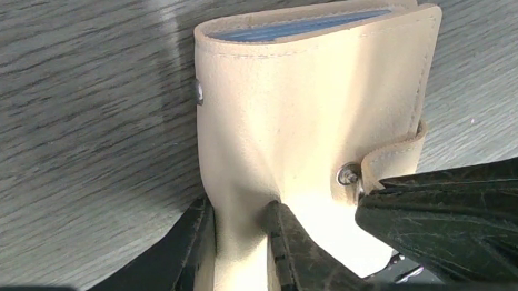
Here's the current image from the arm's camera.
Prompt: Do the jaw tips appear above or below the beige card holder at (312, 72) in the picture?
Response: below

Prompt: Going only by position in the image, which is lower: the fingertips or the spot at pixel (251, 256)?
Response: the spot at pixel (251, 256)

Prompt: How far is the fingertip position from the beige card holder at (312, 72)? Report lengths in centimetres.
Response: 5.1 centimetres

